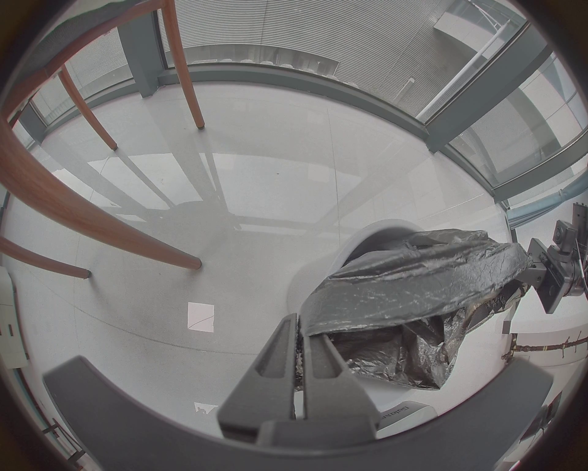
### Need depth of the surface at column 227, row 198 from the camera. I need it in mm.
It's 373mm away.

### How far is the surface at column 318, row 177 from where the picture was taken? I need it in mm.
Roughly 444mm from the viewpoint.

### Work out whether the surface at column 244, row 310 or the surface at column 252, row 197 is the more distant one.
The surface at column 252, row 197 is the farther one.

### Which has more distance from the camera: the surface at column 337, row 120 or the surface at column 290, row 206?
The surface at column 337, row 120.

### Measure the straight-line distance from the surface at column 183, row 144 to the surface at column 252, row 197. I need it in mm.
Approximately 293mm.

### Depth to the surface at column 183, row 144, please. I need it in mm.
The camera is 381mm from the surface at column 183, row 144.

